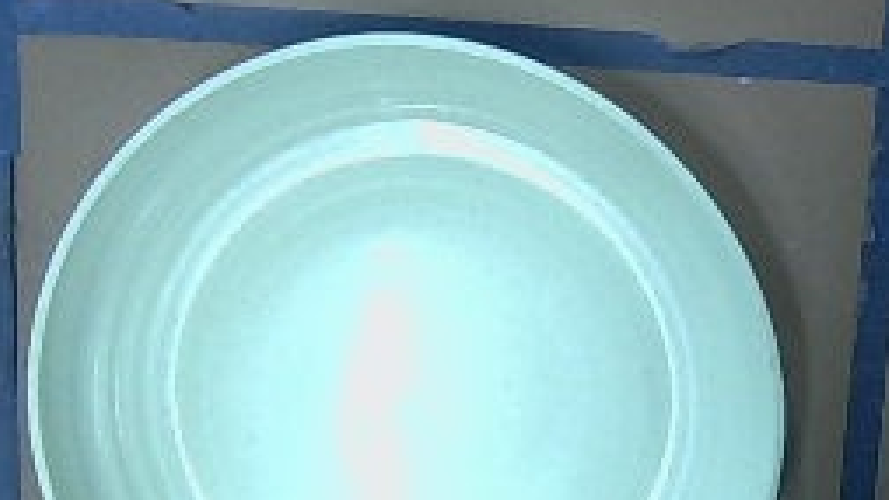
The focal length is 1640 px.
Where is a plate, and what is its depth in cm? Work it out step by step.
Pixel: (407, 393)
Edge pixels: (29, 403), (782, 403)
Span in the image = 782 - 29 = 753 px
True span ≈ 19.9 cm
Distance from the camera = focal length * true span / span in the image = 1640 * 19.9 / 753 = 43.3 cm
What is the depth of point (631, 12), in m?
0.431
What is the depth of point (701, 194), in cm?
41.7
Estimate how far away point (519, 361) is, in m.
0.443
